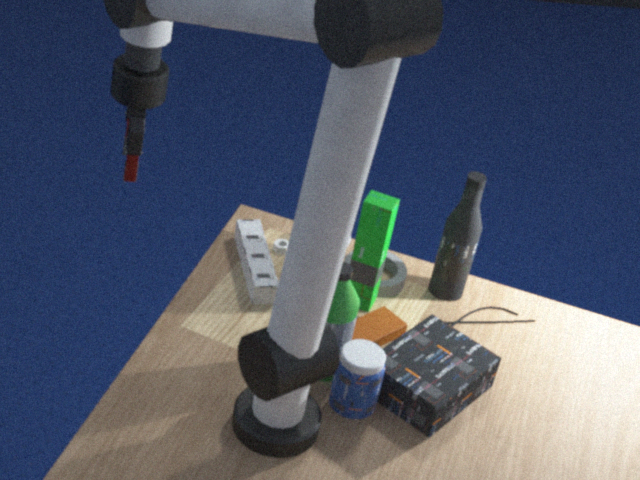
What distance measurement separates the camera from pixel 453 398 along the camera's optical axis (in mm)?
1622

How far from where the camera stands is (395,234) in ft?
11.46

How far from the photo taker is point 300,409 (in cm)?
154.4

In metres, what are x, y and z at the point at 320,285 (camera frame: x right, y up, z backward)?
(0.001, -0.056, -1.393)

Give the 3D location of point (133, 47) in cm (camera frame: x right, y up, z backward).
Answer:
(-26.3, 27.2, -159.6)

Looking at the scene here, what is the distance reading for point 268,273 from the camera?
1822 mm

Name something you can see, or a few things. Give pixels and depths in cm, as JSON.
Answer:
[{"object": "jar", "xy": [357, 379], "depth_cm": 158.1}]

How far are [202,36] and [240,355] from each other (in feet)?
10.05

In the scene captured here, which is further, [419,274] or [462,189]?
[462,189]

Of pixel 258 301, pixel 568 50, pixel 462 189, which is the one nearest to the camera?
pixel 258 301

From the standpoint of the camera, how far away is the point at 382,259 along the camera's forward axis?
1.79m

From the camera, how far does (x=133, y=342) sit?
2898mm

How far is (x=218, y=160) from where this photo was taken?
12.077 feet

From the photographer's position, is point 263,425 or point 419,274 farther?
point 419,274

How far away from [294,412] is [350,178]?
1.300 feet

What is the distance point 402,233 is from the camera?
3.50 metres

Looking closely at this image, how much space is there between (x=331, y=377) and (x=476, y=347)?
22.6cm

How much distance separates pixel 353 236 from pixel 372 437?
1861mm
